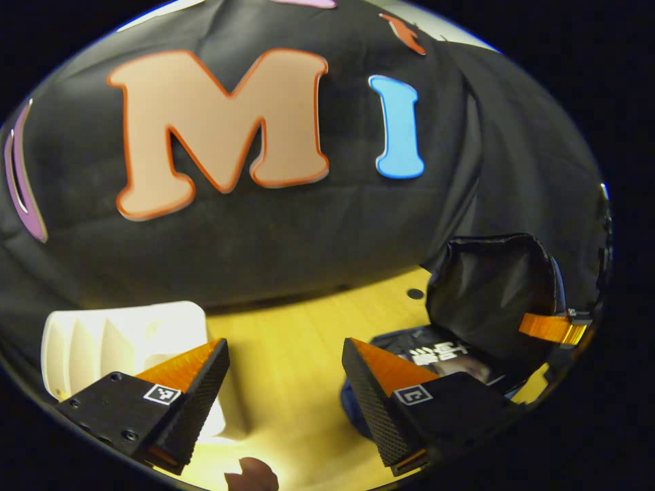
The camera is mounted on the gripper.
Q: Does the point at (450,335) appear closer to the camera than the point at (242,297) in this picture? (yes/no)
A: Yes.
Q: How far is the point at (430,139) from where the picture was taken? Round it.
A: 43 cm.
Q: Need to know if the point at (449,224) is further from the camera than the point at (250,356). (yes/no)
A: Yes.
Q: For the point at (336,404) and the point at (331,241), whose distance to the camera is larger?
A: The point at (331,241).
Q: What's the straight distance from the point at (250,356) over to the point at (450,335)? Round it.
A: 37 cm.
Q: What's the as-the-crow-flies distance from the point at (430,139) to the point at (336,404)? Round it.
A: 66 cm.
